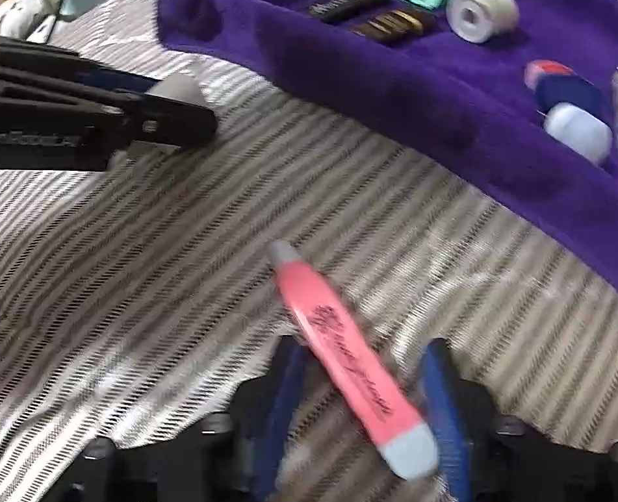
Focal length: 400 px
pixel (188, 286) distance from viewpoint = 5.6 inches.
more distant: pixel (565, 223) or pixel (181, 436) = Pixel (565, 223).
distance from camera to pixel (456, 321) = 5.0 inches.
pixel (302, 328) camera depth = 4.8 inches.
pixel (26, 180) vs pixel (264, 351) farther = Pixel (26, 180).
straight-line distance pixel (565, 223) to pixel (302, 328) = 4.0 inches.
